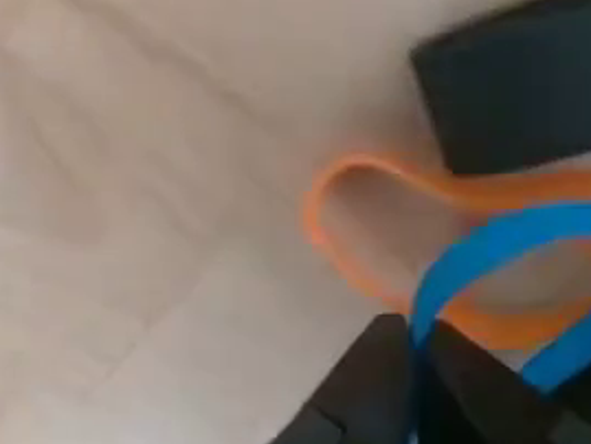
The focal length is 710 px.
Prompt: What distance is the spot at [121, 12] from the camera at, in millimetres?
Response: 103 millimetres

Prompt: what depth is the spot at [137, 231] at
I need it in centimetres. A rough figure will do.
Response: 12 centimetres

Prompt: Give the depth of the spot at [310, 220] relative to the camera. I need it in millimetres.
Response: 116 millimetres

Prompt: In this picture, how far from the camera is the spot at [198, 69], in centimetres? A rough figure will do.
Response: 11 centimetres

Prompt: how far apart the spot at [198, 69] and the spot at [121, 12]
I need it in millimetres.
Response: 13 millimetres

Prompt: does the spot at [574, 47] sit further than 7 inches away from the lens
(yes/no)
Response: no

